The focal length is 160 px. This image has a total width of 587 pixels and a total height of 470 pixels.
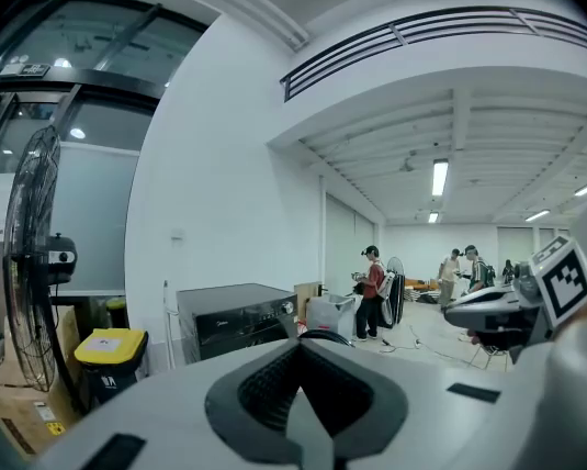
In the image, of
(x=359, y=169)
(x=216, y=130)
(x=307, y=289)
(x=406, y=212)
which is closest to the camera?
(x=216, y=130)

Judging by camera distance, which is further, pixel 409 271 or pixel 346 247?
pixel 409 271

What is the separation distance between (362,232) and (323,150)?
2.754 m

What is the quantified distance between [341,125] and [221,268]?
6.806ft

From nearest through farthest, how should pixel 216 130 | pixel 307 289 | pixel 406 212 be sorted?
pixel 216 130 → pixel 307 289 → pixel 406 212

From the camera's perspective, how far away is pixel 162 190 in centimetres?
106.7

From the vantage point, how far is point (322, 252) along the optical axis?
250.5 centimetres

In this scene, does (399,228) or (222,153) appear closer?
(222,153)

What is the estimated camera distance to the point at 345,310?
6.188ft

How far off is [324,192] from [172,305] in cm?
246.4

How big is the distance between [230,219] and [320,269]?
5.107 ft

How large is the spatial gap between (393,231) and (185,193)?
5.795m

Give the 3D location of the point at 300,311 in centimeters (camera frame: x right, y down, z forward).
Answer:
(8.5, 101.1, 205.3)

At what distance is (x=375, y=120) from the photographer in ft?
5.344

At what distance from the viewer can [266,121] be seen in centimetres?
185.8

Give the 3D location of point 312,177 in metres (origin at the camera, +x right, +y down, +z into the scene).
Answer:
(0.280, -0.884, 2.493)

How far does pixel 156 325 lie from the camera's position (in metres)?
0.905

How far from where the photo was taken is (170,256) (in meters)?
1.076

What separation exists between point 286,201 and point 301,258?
0.760 m

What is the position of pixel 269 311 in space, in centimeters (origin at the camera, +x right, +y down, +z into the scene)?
(-12.3, 38.1, 77.2)

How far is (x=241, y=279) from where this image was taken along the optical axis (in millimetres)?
1505

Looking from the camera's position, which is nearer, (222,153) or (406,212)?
(222,153)

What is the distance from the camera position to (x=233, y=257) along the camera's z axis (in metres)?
1.464
